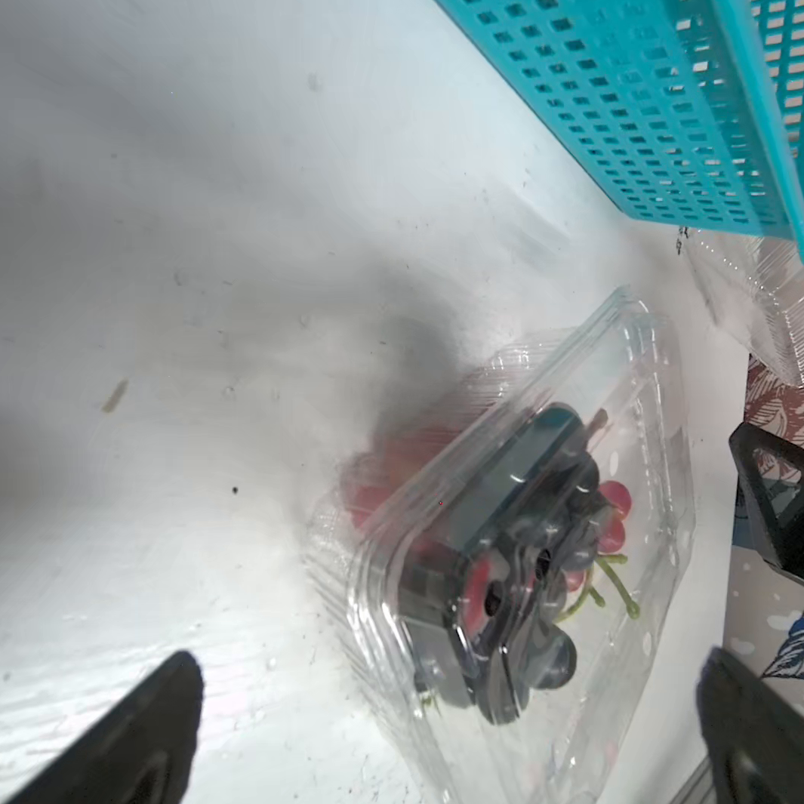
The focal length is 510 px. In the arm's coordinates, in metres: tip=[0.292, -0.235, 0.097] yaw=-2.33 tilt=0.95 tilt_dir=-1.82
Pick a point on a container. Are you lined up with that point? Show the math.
Container: at (502, 534)
Going straight down, the gripper lands at: (228, 560)
Offset right in the image: about 0.043 m
Offset up in the image: about 0.009 m
Image right, in the arm's axes = (cos(yaw), sin(yaw)) = (cos(-2.33), sin(-2.33)) = (-0.688, -0.725)
Image up, in the arm's axes = (-sin(yaw), cos(yaw)) = (0.725, -0.688)
Move = offset right * image right + offset up * image up = 0.043 * (-0.688, -0.725) + 0.009 * (0.725, -0.688) = (-0.023, -0.037) m
New position = tip + move = (0.292, -0.235) + (-0.023, -0.037) = (0.269, -0.272) m
Length of the move = sqrt((-0.023)^2 + (-0.037)^2) = 0.044 m
Lined up (within 0.02 m)? 0.044 >= 0.02, so no
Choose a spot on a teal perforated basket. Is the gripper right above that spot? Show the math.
Teal perforated basket: at (663, 46)
Going straight down, the gripper lands at: (228, 560)
Offset right in the image: about 0.114 m
Offset up in the image: about 0.153 m
Image right, in the arm's axes = (cos(yaw), sin(yaw)) = (cos(-2.33), sin(-2.33)) = (-0.688, -0.725)
Image up, in the arm's axes = (-sin(yaw), cos(yaw)) = (0.725, -0.688)
Move = offset right * image right + offset up * image up = 0.114 * (-0.688, -0.725) + 0.153 * (0.725, -0.688) = (0.032, -0.188) m
New position = tip + move = (0.292, -0.235) + (0.032, -0.188) = (0.324, -0.423) m
Length of the move = sqrt(0.032^2 + (-0.188)^2) = 0.191 m
Lined up (within 0.02 m)? 0.191 >= 0.02, so no
